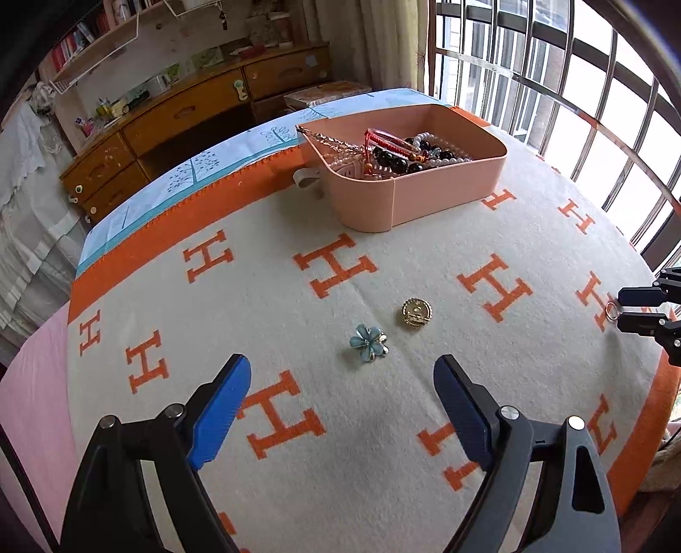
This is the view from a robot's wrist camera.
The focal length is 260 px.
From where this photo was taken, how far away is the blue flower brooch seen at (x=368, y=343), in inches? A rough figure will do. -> 6 in
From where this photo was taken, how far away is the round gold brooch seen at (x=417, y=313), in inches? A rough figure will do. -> 6 in
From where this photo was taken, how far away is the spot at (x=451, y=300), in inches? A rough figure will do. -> 6 in
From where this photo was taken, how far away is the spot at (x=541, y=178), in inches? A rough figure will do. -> 9 in
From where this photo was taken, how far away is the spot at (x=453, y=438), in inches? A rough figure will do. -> 5 in
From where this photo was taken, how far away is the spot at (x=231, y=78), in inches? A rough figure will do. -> 25 in
